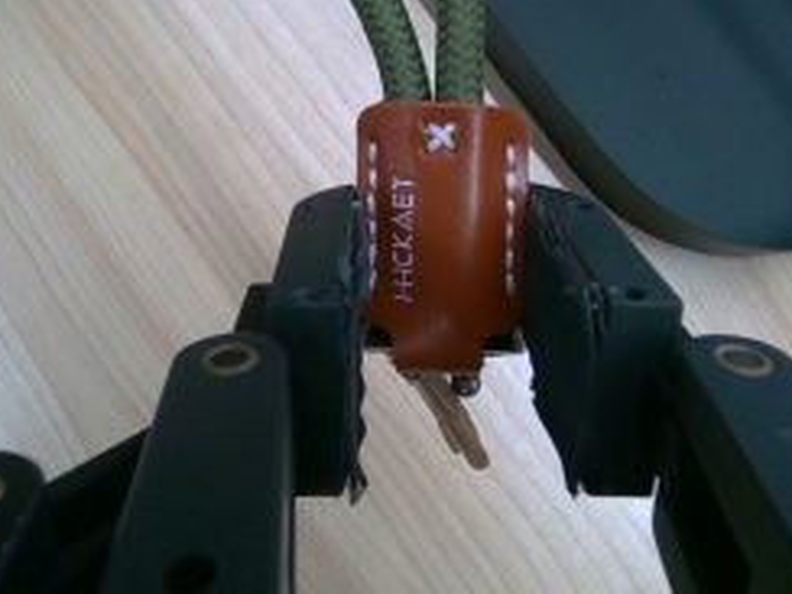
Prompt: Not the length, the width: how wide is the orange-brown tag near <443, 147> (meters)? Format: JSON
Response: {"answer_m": 0.021}

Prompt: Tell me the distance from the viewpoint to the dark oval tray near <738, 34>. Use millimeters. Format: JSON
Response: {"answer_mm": 272}

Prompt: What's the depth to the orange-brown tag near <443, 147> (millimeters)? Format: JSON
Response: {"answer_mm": 93}

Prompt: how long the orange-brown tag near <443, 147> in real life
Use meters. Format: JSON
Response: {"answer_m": 0.036}

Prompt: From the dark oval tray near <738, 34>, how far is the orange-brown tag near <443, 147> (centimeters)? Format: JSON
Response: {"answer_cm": 22.9}

